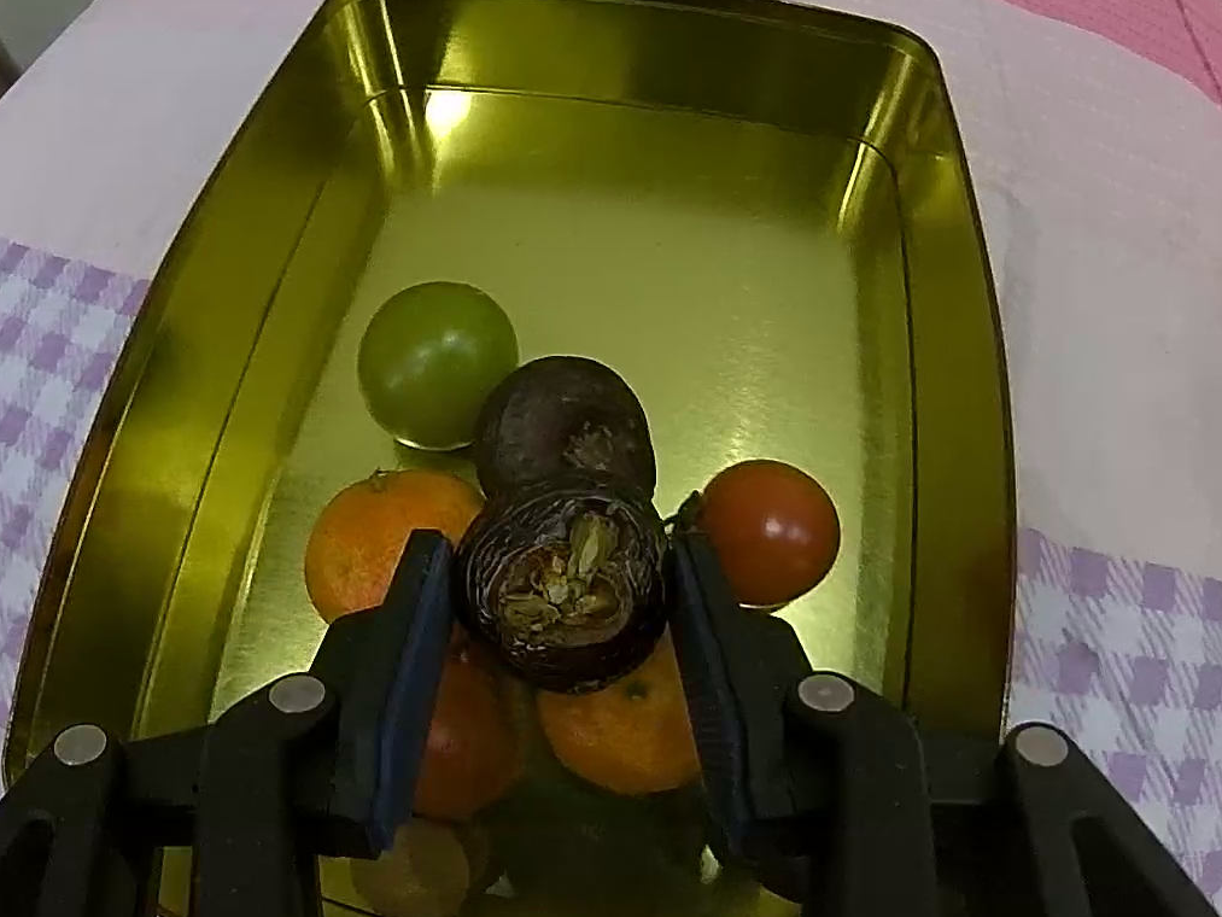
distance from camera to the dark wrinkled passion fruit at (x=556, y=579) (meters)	0.11
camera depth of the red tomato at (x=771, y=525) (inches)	5
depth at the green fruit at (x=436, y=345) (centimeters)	15
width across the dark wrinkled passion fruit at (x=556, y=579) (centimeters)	3
